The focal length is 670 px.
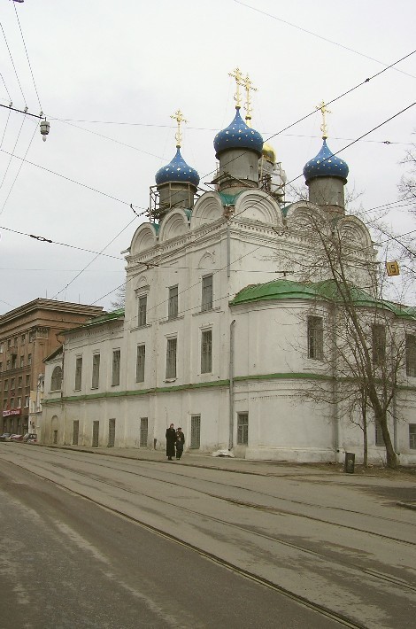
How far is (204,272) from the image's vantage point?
33.7 m

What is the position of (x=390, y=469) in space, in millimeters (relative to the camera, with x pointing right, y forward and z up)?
(6513, 24047, -5536)

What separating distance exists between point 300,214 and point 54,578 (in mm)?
30110

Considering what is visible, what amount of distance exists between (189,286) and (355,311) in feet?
37.0

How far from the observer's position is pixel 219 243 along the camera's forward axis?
32.6 metres

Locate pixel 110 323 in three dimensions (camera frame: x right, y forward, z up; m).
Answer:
(-6.11, 42.12, -0.58)

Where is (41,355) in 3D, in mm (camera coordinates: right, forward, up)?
(-16952, 68562, -4182)

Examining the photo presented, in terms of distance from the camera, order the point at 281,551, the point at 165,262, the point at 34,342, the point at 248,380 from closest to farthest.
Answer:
1. the point at 281,551
2. the point at 248,380
3. the point at 165,262
4. the point at 34,342

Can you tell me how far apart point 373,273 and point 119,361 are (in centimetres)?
1983

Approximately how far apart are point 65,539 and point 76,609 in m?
3.14

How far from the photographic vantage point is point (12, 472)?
18.6 metres

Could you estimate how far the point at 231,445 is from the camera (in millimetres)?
30062

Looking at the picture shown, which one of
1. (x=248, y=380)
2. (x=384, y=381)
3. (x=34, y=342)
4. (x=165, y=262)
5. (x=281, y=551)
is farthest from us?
(x=34, y=342)

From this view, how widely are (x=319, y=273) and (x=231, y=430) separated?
8.54m

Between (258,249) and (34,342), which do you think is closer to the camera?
(258,249)

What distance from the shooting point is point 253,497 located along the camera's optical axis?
14367mm

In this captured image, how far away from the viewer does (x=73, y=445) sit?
148 feet

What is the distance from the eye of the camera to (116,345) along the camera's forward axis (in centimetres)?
4147

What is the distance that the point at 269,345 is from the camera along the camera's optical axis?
29.4 metres

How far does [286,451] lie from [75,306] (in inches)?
1891

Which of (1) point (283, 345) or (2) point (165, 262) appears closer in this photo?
(1) point (283, 345)

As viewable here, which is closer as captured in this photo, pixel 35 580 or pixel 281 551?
pixel 35 580

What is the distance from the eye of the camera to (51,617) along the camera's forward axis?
17.2ft
